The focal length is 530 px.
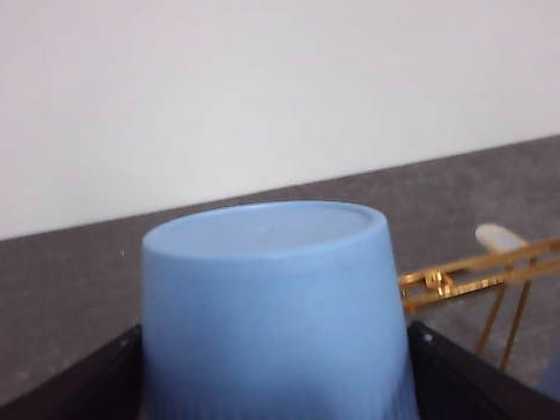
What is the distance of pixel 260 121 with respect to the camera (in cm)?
61.4

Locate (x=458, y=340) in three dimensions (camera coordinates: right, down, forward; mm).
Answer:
(148, 109, 443)

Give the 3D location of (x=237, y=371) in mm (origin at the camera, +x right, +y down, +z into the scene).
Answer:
(-8, 30, 98)

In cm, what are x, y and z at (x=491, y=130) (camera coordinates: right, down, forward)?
(29.1, -11.0, 74.7)

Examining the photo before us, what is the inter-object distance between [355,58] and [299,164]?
138 millimetres

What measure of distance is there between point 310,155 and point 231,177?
0.102 m

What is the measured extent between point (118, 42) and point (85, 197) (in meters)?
0.165

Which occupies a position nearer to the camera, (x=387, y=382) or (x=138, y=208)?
(x=387, y=382)

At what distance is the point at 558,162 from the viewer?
2.471ft

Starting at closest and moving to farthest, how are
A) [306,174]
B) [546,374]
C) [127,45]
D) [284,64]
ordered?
[546,374], [127,45], [284,64], [306,174]

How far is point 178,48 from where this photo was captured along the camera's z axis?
0.545 metres

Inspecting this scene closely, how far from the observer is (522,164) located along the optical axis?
29.47 inches

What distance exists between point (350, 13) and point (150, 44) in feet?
0.714

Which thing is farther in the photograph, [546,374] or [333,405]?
[546,374]

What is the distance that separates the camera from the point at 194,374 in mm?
101

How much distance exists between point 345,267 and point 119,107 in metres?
0.495

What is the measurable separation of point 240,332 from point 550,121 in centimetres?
80.2

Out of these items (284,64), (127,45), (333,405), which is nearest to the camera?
(333,405)

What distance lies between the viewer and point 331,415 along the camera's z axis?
99mm

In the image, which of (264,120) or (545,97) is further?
(545,97)

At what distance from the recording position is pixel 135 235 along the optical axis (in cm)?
59.1

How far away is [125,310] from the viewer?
18.83 inches

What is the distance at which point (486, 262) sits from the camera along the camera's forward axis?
0.779 ft
